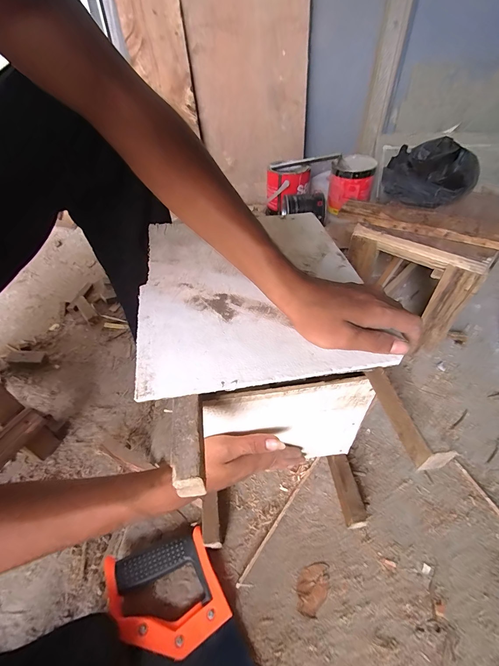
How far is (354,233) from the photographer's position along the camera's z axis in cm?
58.1

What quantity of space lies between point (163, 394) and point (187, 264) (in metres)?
0.197

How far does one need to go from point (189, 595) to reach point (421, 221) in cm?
67.0

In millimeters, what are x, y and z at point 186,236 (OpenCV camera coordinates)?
(-92, -141, 440)

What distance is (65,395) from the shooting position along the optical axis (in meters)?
0.626

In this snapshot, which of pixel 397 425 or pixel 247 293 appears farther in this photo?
pixel 247 293

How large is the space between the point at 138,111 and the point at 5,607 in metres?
0.607

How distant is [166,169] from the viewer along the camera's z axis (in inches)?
10.83

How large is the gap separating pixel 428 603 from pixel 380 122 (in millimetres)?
1291

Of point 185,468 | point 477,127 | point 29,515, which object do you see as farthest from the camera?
point 477,127

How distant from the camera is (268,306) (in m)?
0.335

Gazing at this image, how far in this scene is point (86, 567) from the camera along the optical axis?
16.38 inches

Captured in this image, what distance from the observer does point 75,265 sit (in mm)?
990

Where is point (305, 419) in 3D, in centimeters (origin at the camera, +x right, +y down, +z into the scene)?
(6.8, 10.4, 36.1)

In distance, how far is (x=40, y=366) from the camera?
2.217 feet

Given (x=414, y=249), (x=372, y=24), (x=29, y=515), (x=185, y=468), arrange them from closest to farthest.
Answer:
(x=185, y=468), (x=29, y=515), (x=414, y=249), (x=372, y=24)

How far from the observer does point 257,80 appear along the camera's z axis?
97.8 cm

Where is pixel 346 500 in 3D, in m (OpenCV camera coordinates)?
(0.132, 0.226, 0.408)

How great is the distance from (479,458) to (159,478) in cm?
48.6

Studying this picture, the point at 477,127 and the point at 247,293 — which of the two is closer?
the point at 247,293

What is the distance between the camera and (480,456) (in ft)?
1.560

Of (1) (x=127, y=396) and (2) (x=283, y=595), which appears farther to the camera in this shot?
(1) (x=127, y=396)

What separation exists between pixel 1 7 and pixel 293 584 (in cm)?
60.7
